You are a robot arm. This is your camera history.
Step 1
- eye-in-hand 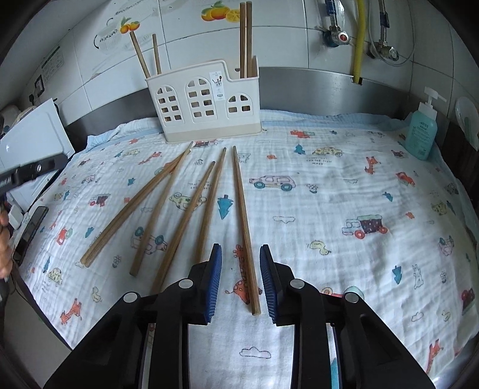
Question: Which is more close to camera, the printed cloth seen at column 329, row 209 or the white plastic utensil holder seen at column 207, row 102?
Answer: printed cloth

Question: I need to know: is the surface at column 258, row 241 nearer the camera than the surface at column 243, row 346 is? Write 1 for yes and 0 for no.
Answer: 0

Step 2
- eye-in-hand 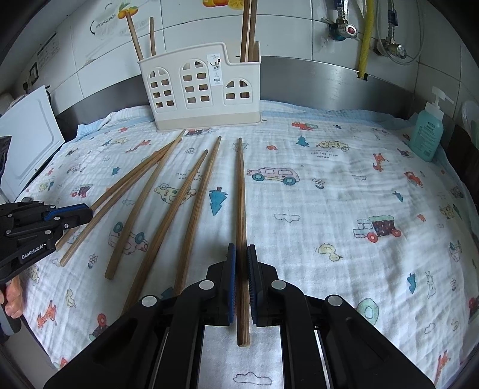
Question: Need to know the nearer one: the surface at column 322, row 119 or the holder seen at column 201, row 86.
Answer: holder seen at column 201, row 86

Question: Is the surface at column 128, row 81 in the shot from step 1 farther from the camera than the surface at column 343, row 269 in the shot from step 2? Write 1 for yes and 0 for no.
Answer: 1

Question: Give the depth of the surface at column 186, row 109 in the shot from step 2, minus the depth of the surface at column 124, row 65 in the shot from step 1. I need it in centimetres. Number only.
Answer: -5.8

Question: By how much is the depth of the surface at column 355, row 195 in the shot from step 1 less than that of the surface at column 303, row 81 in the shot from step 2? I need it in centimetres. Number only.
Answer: 12.1

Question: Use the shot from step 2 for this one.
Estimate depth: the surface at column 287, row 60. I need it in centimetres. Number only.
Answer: 28.6

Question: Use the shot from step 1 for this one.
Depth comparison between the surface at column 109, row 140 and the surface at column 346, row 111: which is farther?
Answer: surface at column 109, row 140

